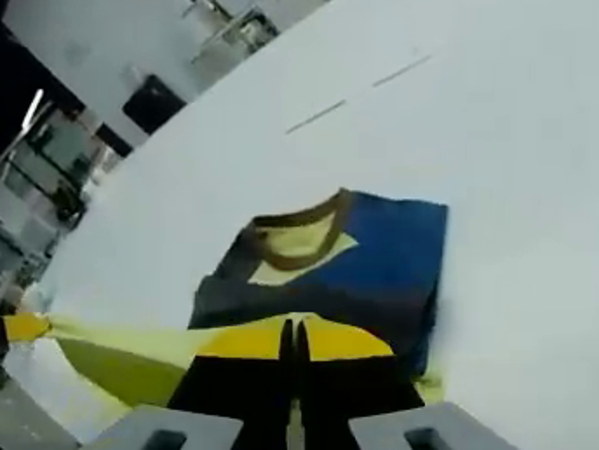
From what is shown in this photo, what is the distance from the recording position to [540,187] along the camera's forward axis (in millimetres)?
249

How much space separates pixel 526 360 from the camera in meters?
0.194

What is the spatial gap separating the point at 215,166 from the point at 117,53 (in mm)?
2649

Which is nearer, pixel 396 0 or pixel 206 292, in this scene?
pixel 206 292

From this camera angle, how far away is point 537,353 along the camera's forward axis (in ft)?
0.627

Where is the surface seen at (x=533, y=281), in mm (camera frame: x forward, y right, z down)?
(219, 162, 47)

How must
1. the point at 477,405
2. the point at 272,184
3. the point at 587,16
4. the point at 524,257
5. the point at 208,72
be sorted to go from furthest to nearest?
the point at 208,72 > the point at 272,184 > the point at 587,16 > the point at 524,257 > the point at 477,405

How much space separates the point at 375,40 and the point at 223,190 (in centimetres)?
38.5

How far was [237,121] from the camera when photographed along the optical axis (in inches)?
32.18

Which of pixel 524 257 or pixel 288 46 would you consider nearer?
pixel 524 257

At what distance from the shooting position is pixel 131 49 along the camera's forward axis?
259.2cm

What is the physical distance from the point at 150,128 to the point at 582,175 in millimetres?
3042

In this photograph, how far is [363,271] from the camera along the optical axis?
12.58 inches

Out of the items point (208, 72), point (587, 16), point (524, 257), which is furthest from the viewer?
point (208, 72)

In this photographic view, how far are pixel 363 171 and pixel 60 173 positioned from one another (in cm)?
732.4

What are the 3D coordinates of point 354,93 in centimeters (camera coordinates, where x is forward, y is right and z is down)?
(53.3, 8.5, -19.9)

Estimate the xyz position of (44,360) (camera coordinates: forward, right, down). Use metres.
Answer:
(0.821, -0.712, 0.425)

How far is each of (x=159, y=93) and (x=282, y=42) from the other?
2.010m

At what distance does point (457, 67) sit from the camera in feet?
1.309

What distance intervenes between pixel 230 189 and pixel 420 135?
14.03 inches

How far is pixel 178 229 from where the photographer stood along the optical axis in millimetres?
686

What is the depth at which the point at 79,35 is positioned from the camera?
2.485 metres

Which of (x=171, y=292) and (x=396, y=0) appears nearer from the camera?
(x=171, y=292)
